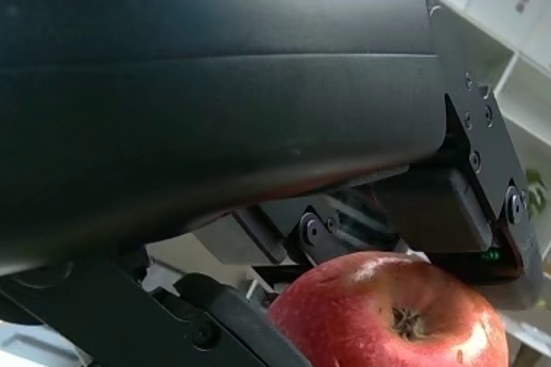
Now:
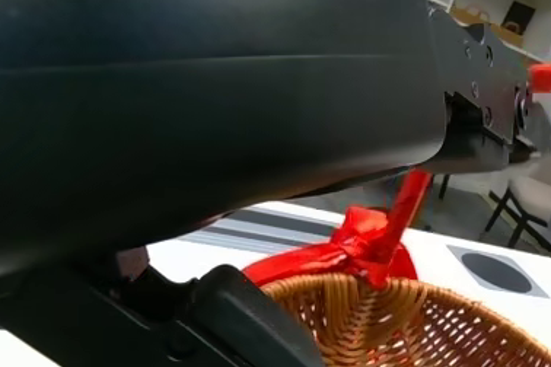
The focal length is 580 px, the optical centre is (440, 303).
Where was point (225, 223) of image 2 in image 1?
out of view
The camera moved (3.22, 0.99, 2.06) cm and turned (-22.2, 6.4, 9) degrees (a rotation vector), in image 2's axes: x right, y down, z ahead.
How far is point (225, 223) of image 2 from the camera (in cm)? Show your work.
In image 1: out of view, so can't triangulate
Estimated depth ≈ 50.1 cm
